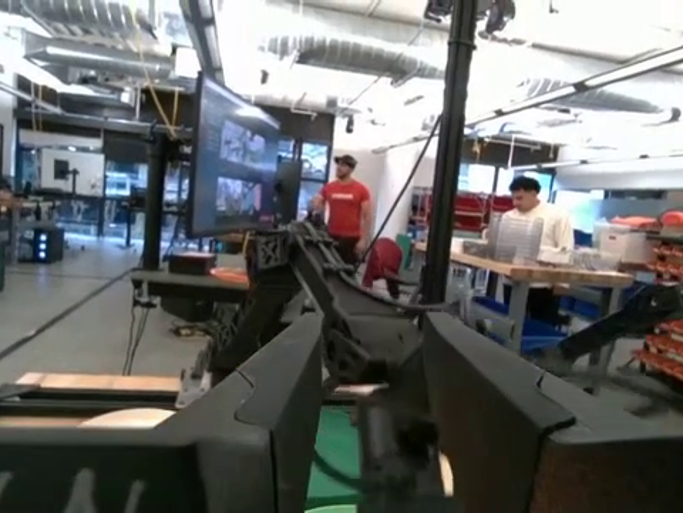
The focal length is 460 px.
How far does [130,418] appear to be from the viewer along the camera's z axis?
725 mm

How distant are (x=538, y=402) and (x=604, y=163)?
6.263m

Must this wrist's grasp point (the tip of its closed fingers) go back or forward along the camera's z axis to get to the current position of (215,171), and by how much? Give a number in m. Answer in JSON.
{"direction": "forward", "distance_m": 1.163}

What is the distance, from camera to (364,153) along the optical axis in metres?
5.746

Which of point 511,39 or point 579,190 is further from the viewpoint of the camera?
point 579,190

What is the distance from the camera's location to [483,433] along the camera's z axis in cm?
7.4

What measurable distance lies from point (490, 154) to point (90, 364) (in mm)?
4849

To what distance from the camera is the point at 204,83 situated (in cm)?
115.7

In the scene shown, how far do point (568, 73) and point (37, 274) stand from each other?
5.645 m

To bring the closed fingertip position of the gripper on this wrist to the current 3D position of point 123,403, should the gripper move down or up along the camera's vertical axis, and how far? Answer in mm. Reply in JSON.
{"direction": "down", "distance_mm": 234}

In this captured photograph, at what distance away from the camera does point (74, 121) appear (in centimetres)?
538.3

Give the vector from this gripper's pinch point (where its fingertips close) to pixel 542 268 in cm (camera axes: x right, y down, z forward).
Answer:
(98.7, 4.0, 218.3)

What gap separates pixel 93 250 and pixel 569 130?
5837 millimetres

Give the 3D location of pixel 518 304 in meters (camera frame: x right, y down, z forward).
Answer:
(0.910, 0.245, 2.382)

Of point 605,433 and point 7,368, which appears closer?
point 605,433

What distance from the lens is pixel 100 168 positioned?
5.382 m

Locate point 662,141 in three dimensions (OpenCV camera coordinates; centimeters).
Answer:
(347.0, -123.9, 502.5)

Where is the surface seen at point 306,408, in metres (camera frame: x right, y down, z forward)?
(-0.006, 0.027, 0.083)

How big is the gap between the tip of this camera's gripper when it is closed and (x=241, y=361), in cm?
70.1

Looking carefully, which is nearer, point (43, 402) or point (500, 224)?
point (43, 402)

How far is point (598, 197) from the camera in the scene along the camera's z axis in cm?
554.0

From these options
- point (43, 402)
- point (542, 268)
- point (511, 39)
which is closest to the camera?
point (43, 402)

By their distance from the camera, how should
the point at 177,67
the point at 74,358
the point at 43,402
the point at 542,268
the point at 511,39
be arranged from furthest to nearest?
the point at 177,67, the point at 511,39, the point at 74,358, the point at 542,268, the point at 43,402

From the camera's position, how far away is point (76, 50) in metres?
4.345

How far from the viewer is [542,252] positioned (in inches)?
97.63

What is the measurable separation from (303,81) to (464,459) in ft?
18.078
